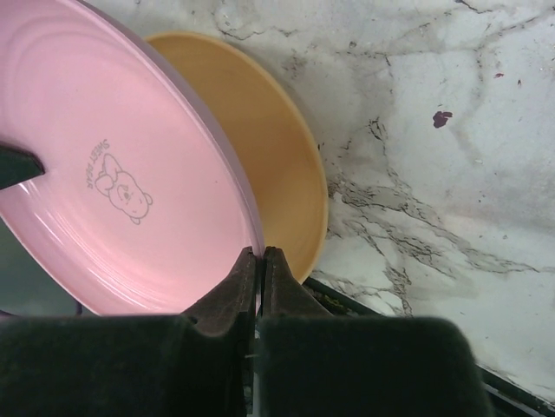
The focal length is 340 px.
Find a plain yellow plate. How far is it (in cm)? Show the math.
Position in the image: (263, 123)
Edge pixels: (199, 35), (322, 245)
Size in the image = √((322 − 199)² + (245 − 35)²) = 243 px
True size ≈ 14.1 cm
Depth = focal length × true size ÷ size in the image = 340 × 14.1 ÷ 243 = 19.7 cm
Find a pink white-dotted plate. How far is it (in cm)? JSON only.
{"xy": [140, 217], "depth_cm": 19.4}
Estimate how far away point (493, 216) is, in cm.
18.2
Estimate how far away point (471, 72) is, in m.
0.160
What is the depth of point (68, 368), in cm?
3.1
